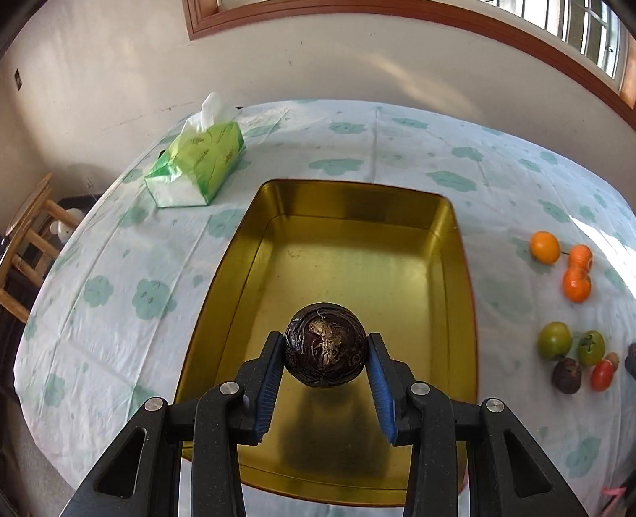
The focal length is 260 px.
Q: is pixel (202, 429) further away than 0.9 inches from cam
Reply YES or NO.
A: YES
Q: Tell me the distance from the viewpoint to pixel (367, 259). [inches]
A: Approx. 9.1 inches
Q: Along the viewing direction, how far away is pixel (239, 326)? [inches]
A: Approx. 7.8 inches
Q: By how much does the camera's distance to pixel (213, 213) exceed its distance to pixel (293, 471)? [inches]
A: Approx. 6.1 inches
